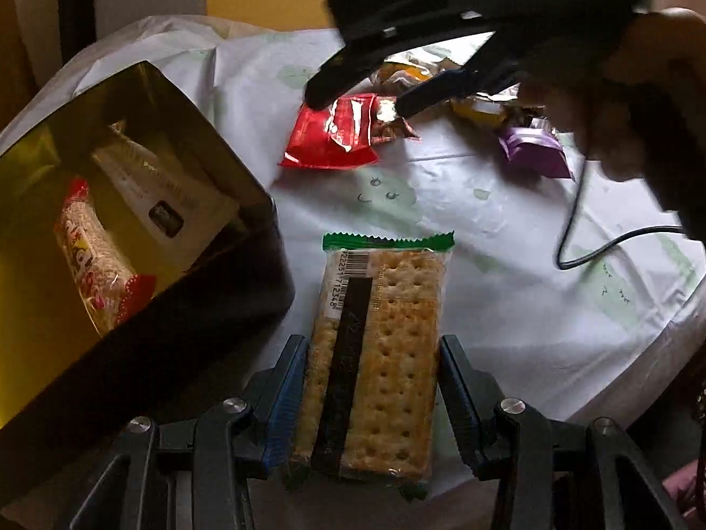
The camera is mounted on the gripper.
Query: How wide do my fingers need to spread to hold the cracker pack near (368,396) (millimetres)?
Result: 45 millimeters
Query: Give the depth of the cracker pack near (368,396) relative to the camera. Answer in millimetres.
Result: 100 millimeters
